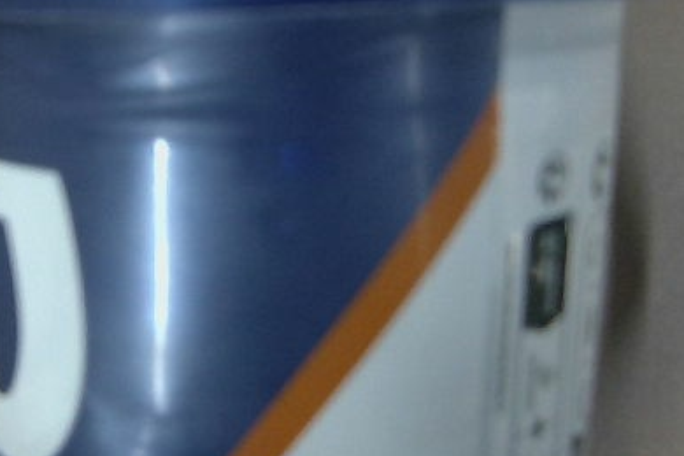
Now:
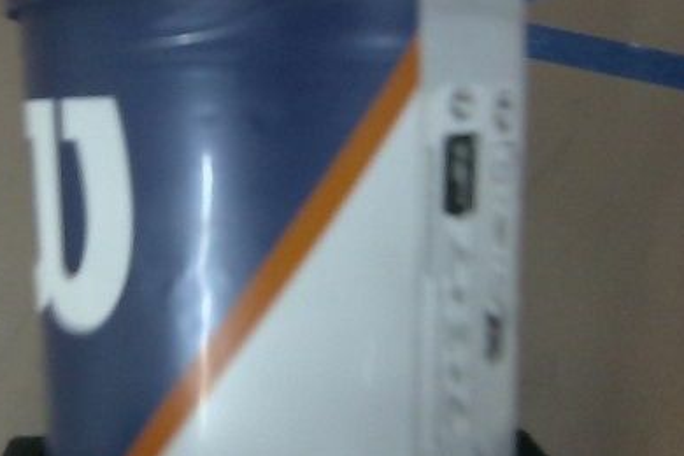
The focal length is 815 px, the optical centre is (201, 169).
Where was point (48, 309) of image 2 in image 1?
moved
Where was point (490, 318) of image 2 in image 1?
moved
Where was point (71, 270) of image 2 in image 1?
moved
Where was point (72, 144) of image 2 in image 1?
moved
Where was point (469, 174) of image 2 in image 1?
moved
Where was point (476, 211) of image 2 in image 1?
moved
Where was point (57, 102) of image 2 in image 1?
moved
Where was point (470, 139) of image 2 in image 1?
moved
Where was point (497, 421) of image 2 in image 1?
moved
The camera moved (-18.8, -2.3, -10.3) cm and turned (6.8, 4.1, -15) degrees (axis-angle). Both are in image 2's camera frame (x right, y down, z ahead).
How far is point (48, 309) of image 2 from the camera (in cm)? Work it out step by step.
In image 1: it moved, so can't triangulate
Depth ≈ 13.1 cm
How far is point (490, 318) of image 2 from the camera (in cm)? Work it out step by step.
In image 1: it moved, so can't triangulate
Depth ≈ 12.6 cm
